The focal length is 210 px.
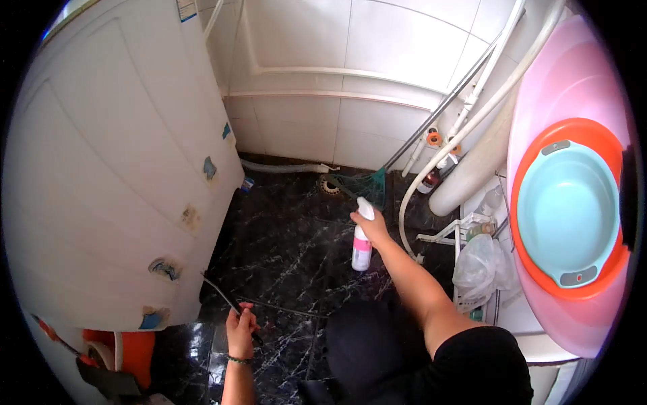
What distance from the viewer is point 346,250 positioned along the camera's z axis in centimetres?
71.0

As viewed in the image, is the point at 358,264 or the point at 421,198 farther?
the point at 421,198

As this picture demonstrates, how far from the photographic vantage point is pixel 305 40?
424 mm

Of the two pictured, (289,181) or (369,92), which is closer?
(369,92)

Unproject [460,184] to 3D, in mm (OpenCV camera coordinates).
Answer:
(454, -43, 562)

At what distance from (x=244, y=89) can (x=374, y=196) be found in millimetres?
590

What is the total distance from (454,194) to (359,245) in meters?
0.388

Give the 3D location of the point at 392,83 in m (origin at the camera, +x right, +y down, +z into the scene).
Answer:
(0.204, -0.320, 0.497)

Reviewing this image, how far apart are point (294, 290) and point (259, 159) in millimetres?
557

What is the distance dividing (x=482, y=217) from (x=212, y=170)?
83.8 cm

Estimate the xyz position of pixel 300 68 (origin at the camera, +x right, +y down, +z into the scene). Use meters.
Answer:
(-0.056, -0.353, 0.492)

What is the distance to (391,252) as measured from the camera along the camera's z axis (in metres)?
0.464

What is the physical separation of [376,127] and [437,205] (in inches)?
14.82

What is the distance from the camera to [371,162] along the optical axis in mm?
818

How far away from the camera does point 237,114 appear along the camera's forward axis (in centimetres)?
68.4

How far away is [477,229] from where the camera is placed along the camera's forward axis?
20.28 inches

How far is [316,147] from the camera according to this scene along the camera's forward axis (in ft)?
2.605

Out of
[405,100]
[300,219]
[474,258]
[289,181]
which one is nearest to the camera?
[474,258]

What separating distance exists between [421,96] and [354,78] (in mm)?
204

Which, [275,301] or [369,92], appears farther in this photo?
[275,301]

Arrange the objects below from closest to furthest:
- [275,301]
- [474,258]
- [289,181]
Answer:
[474,258] → [275,301] → [289,181]

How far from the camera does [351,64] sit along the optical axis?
0.465 m

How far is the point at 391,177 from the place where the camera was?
831 mm
